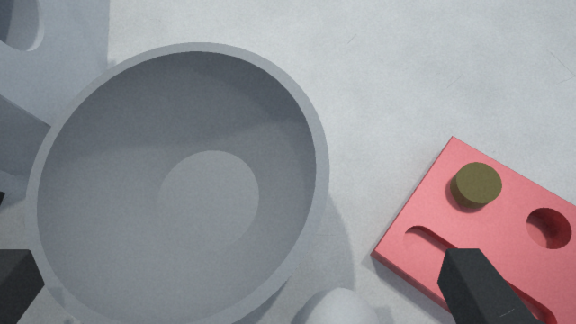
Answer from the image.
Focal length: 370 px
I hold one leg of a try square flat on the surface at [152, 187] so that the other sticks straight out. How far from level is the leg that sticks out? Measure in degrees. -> 52
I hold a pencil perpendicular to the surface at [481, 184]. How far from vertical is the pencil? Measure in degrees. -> 0
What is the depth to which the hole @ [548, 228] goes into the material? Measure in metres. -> 0.01
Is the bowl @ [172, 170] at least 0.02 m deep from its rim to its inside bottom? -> Yes
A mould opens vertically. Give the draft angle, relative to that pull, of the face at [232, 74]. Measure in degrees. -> 20
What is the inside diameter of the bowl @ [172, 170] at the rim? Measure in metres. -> 0.09
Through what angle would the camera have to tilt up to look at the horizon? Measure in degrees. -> 68
